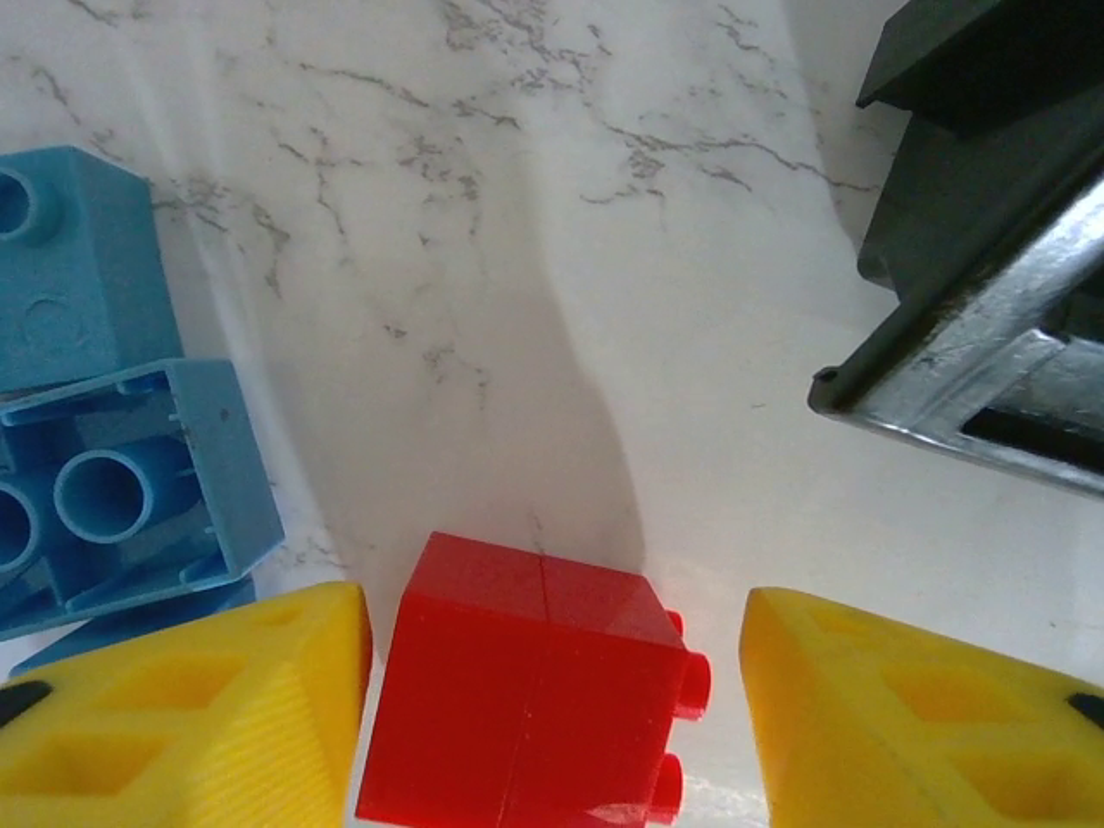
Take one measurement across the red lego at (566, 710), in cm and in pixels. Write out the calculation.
Real span ≈ 3.8 cm
Edges: (384, 672), (669, 732)
Span in pixels = √((669 − 384)² + (732 − 672)²) = 291 px
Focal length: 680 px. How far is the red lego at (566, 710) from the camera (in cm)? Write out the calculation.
Depth = focal length × real span ÷ span in pixels = 680 × 3.8 ÷ 291 = 8.9 cm
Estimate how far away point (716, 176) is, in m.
0.113
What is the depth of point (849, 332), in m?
0.117
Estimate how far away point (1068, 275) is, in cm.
6.4
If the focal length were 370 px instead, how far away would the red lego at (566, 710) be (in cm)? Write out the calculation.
Depth = focal length × real span ÷ span in pixels = 370 × 3.8 ÷ 291 = 4.8 cm
